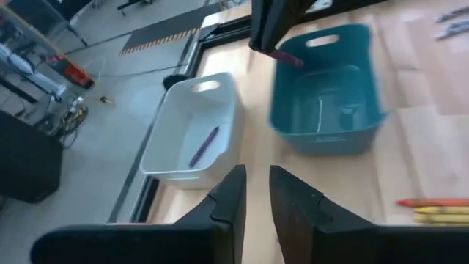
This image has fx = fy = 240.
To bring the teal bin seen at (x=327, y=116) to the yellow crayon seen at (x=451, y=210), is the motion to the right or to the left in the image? right
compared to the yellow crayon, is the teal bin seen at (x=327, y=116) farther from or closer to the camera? farther
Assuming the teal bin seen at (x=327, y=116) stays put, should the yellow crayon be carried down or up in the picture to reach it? up
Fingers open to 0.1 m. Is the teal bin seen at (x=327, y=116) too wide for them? yes
